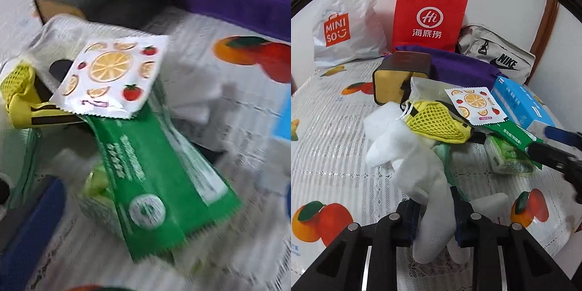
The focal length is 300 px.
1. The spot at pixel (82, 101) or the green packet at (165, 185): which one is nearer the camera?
The green packet at (165, 185).
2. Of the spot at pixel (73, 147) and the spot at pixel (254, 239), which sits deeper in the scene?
The spot at pixel (73, 147).
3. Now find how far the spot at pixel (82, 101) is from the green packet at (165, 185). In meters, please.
0.073m.
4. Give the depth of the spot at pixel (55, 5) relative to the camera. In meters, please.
0.233m.
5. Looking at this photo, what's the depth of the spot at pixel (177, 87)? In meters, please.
0.229m.
